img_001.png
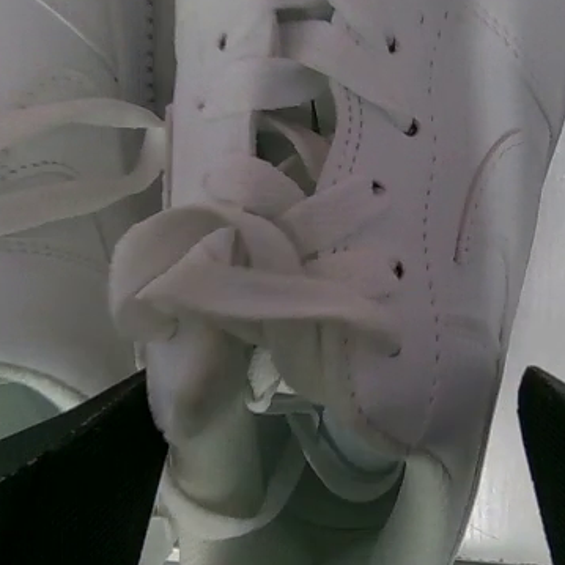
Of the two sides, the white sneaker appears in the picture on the right.
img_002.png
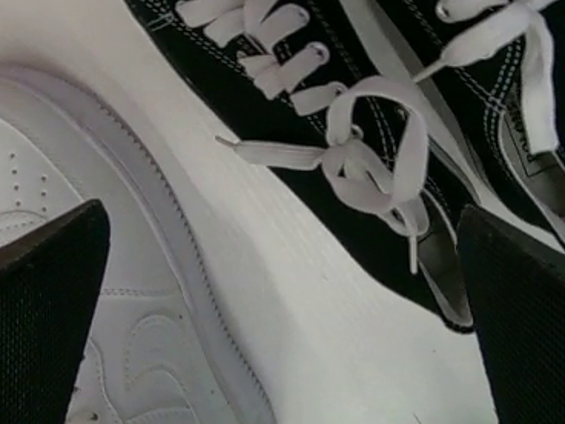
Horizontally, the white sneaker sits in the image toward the left.
